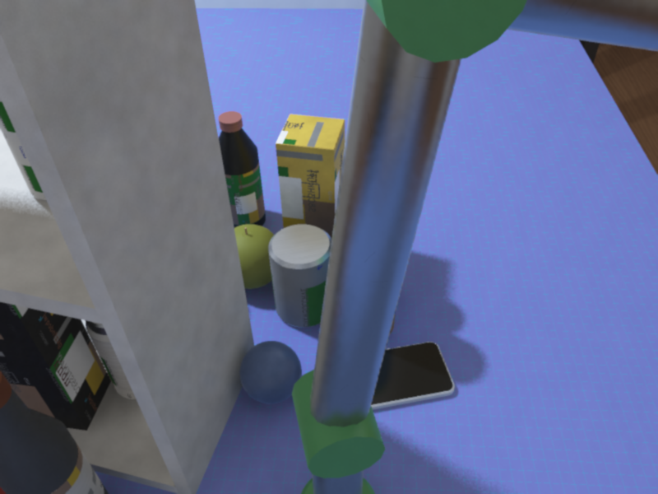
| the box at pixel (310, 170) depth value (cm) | 68.7 |
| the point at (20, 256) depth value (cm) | 41.5 |
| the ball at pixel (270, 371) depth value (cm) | 59.9 |
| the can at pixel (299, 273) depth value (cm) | 64.6 |
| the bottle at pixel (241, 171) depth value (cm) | 77.0 |
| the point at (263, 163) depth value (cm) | 96.7 |
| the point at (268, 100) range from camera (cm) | 111.6 |
